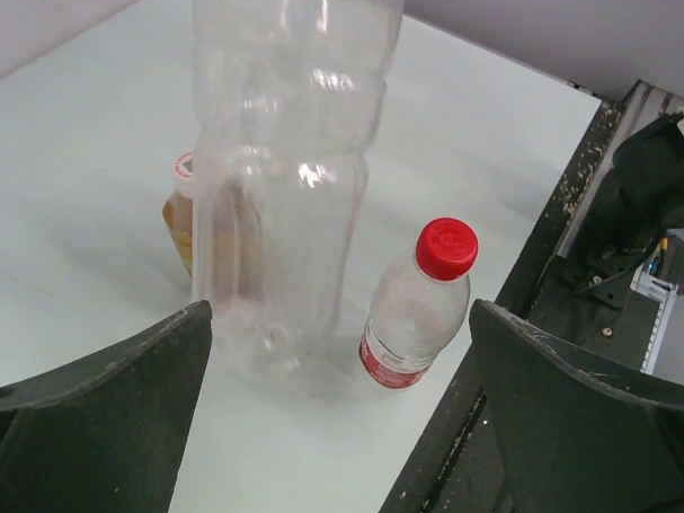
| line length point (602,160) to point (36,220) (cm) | 71 |
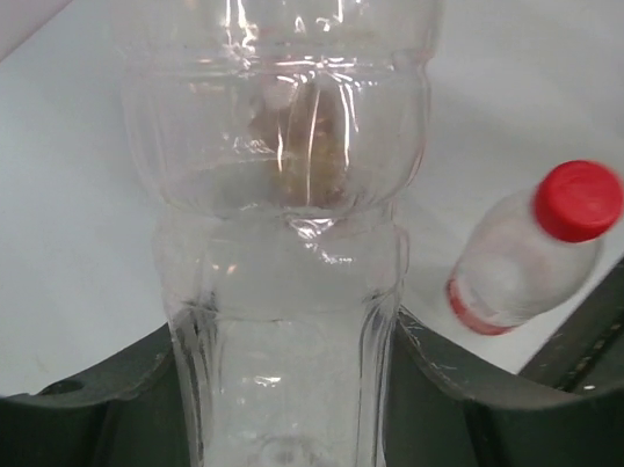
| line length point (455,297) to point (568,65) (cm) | 29 |
